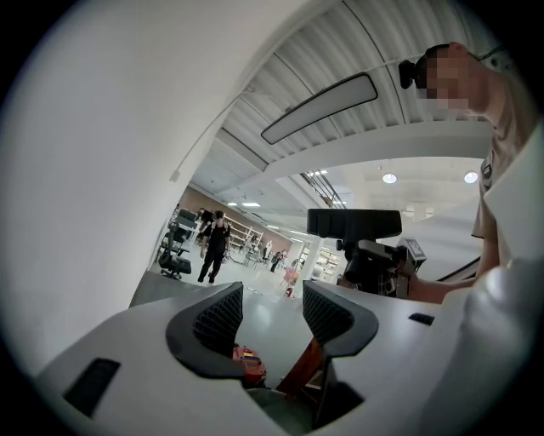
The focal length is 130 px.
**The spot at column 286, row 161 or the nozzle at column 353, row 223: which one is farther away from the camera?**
the spot at column 286, row 161

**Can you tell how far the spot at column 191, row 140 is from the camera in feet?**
approx. 2.6 ft

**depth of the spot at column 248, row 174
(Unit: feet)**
approx. 10.6 ft

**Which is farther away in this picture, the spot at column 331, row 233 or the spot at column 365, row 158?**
the spot at column 365, row 158

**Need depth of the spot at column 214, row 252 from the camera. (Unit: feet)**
approx. 7.8 ft

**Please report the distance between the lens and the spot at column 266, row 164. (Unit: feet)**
approx. 8.1 ft

